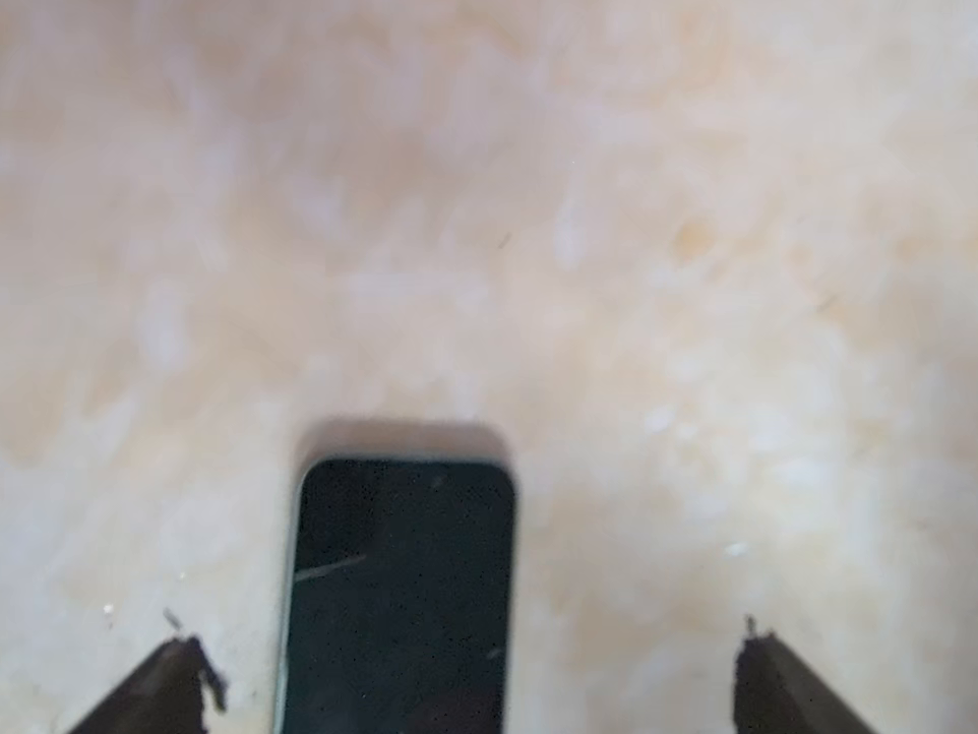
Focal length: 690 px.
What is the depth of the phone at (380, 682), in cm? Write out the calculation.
Physical size ≈ 7.0 cm
Edge pixels: (281, 676), (504, 691)
Size in pixels = √((504 - 281)² + (691 - 676)²) = 224 px
Distance = focal length · physical size / size in pixels = 690 · 7.0 / 224 = 21.6 cm
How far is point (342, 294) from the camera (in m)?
0.22
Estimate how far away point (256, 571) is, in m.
0.20
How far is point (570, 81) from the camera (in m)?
0.26
